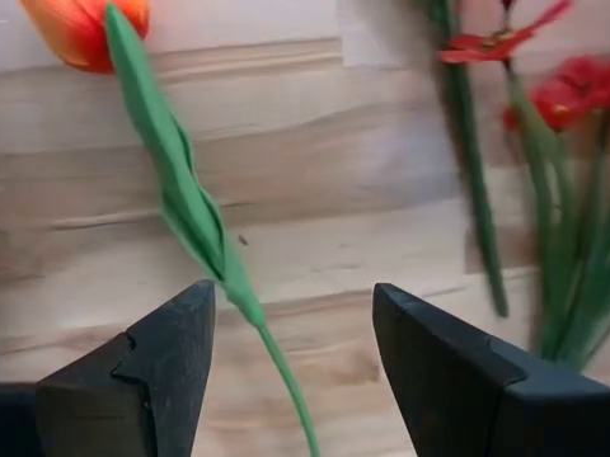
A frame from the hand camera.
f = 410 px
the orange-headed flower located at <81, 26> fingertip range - 4in.
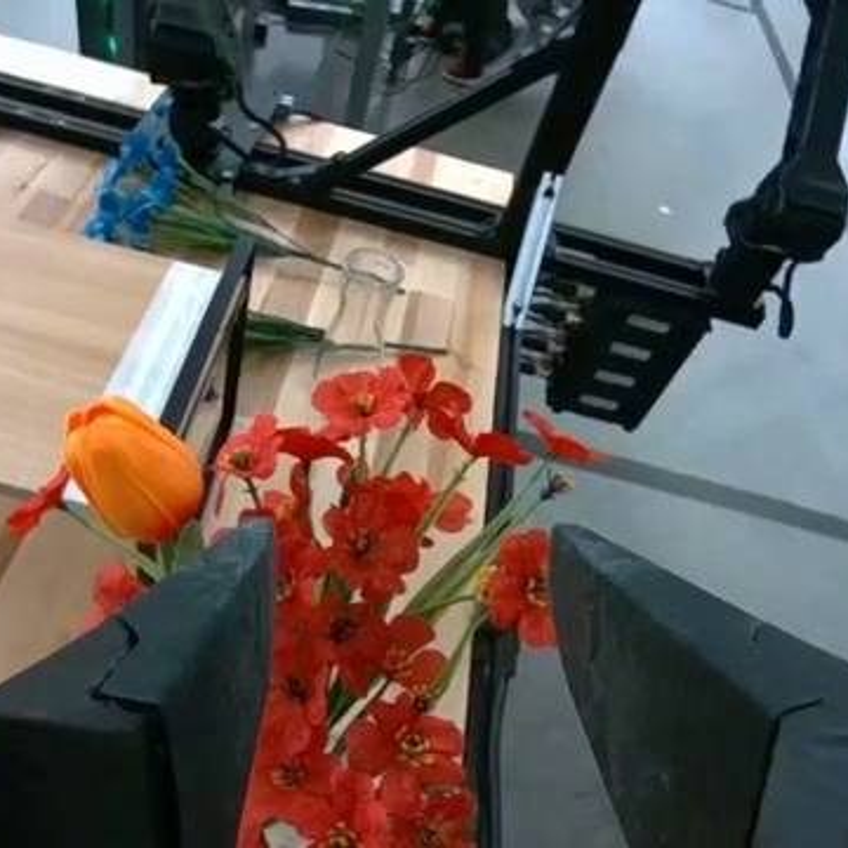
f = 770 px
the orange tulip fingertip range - 5in.
